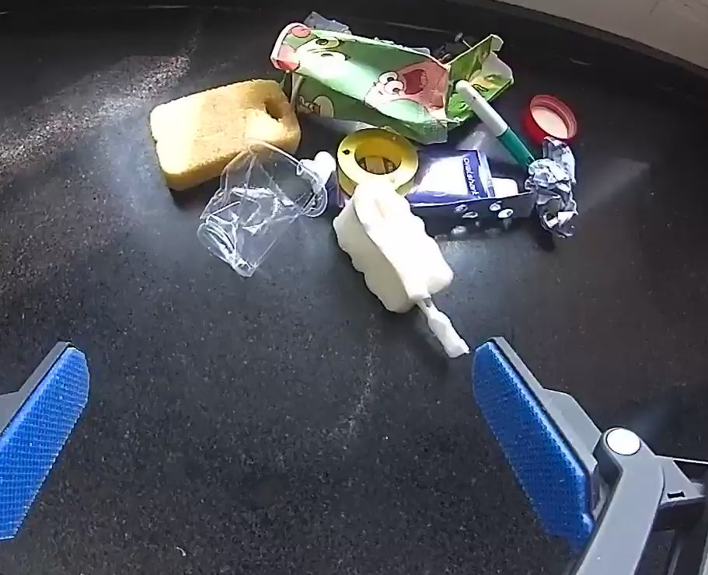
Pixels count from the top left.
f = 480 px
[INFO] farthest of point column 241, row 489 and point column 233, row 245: point column 233, row 245
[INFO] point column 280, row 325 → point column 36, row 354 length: 16.8 centimetres
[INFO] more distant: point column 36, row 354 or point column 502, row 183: point column 502, row 183
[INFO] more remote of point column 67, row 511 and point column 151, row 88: point column 151, row 88
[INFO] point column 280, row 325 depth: 30.5 centimetres
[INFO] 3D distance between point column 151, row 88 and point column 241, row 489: 32.1 centimetres
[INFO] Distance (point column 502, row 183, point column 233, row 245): 21.8 centimetres
